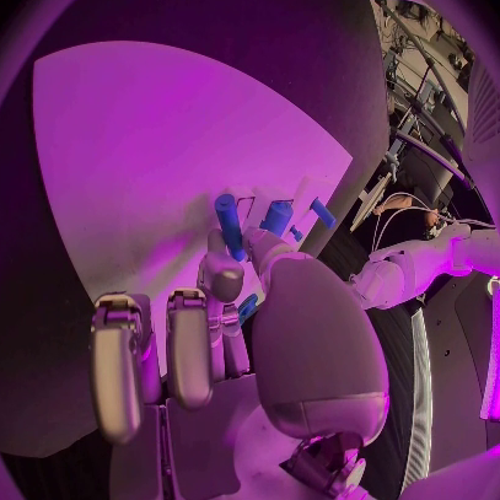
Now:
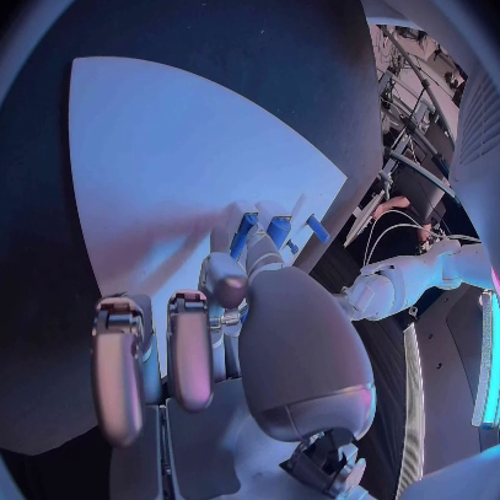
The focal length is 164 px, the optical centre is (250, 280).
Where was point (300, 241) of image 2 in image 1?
[304, 227]
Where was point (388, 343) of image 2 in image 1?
[397, 329]
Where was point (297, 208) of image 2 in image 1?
[300, 191]
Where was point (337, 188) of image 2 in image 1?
[342, 169]
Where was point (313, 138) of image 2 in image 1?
[315, 114]
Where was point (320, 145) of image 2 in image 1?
[322, 122]
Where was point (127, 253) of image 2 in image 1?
[113, 254]
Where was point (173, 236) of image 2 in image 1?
[162, 231]
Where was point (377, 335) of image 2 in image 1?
[385, 322]
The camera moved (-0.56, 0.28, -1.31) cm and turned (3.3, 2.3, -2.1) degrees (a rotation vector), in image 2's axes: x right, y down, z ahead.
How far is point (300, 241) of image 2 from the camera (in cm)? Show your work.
Same point in image 1: (304, 227)
Lens distortion: too large to triangulate
Depth ≈ 31.2 cm
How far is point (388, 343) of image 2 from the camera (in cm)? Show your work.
Same point in image 1: (397, 329)
Lens distortion: too large to triangulate
Depth ≈ 156.0 cm
